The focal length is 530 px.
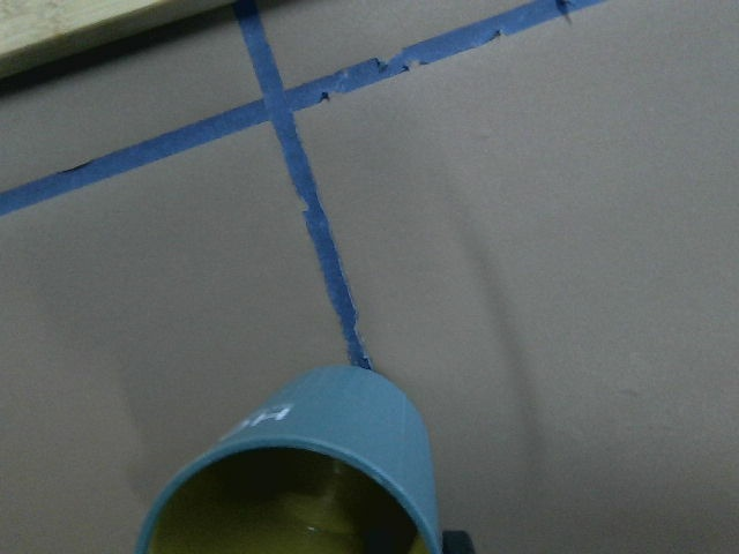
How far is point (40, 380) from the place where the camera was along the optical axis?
0.803 feet

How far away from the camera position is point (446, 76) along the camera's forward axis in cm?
22.6

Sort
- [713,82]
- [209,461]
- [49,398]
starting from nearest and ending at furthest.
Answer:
1. [209,461]
2. [713,82]
3. [49,398]

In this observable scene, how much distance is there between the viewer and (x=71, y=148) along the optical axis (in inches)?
9.39

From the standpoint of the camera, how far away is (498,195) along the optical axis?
0.745 feet

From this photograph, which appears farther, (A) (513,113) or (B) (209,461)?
(A) (513,113)

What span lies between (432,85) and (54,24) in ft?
0.53

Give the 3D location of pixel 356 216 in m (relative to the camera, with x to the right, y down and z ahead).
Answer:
(-0.006, -0.026, 0.232)

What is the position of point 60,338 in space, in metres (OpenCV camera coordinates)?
(-0.142, 0.029, 0.243)

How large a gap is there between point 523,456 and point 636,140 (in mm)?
142

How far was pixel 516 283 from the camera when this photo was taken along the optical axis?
0.23 metres

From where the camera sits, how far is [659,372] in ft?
0.74

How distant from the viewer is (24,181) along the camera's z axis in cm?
24.1

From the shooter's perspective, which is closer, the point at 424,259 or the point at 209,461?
the point at 209,461

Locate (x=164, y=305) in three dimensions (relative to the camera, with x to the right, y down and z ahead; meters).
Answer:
(-0.092, 0.013, 0.239)

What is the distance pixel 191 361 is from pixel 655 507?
0.695ft

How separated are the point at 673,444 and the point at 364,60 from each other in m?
0.21

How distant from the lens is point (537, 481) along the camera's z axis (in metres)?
0.23

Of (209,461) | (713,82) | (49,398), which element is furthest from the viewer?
(49,398)

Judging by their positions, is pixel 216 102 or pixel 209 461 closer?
pixel 209 461

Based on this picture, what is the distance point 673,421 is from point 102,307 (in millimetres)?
255

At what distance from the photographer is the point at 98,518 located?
246mm

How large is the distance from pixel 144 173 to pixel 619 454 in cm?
24.0
